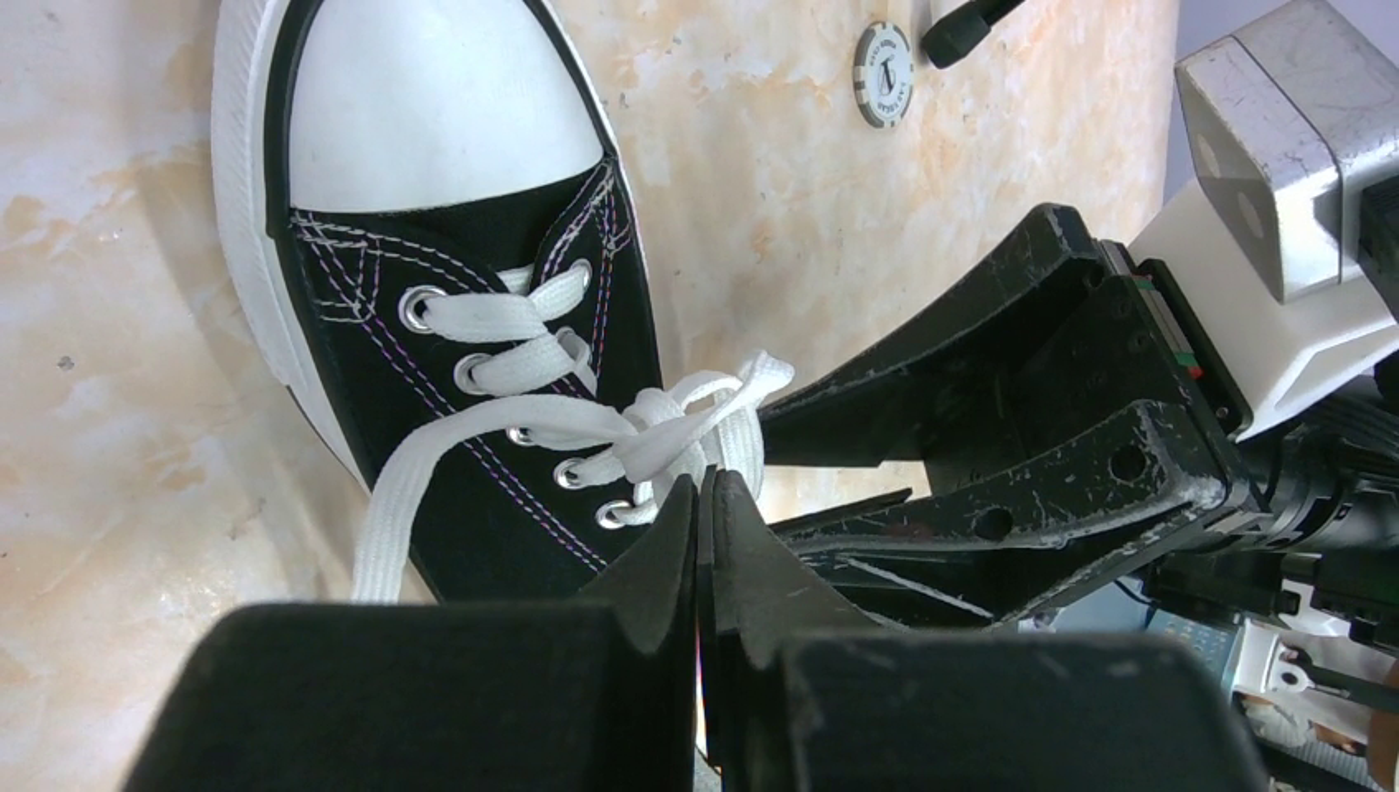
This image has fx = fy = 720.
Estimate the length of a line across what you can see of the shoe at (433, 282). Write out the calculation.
True size ≈ 8.7 cm
Edges: (261, 351), (631, 204)
Apparent size = √((631 - 261)² + (351 - 204)²) = 398 px
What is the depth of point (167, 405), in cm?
14.1
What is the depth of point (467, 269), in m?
0.135
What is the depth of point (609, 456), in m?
0.157
